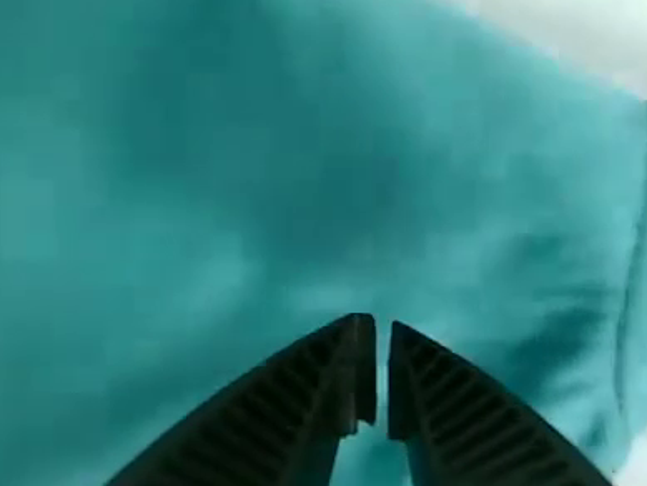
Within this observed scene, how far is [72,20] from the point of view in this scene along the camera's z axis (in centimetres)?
14.7

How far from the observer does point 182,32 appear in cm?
14.6

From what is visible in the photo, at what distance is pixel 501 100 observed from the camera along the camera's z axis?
139mm

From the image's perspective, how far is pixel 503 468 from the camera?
0.308ft

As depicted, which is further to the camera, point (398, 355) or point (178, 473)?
point (398, 355)

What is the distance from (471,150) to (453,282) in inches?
1.08

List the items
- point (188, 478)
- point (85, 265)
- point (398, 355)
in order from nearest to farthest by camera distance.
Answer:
point (188, 478) < point (398, 355) < point (85, 265)

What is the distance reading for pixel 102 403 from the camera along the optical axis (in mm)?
162

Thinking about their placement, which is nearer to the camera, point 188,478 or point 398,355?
point 188,478

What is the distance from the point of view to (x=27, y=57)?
150 millimetres

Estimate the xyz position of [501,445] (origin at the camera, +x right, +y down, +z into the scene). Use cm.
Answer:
(2.4, 2.7, 9.9)

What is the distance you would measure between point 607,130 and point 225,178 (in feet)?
0.25

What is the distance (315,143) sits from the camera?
145mm

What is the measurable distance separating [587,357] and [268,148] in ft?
0.26

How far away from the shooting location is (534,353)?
15.2 cm

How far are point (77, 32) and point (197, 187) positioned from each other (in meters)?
0.04

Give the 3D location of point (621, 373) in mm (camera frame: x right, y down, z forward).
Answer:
(62, 28, 152)

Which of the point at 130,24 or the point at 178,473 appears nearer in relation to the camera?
the point at 178,473

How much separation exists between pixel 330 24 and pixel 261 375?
0.214ft

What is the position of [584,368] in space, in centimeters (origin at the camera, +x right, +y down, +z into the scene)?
(5.4, 2.6, 15.2)

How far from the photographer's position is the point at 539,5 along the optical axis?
0.456 ft

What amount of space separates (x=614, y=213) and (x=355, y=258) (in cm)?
5.3

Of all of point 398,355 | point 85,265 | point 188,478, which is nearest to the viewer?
point 188,478
